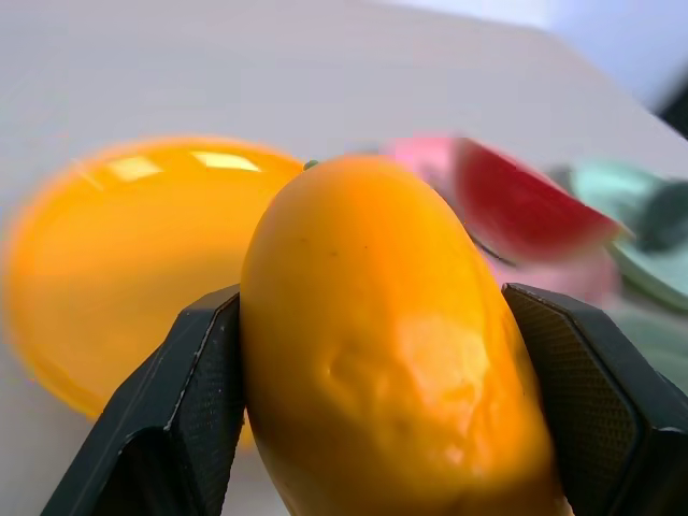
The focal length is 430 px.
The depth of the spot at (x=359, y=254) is 2.8 in.
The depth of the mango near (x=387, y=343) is 2.5 in.
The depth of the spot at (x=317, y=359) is 2.6 in.
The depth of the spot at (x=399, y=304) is 2.6 in.
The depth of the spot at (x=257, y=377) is 3.0 in.
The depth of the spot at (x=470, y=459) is 2.4 in.
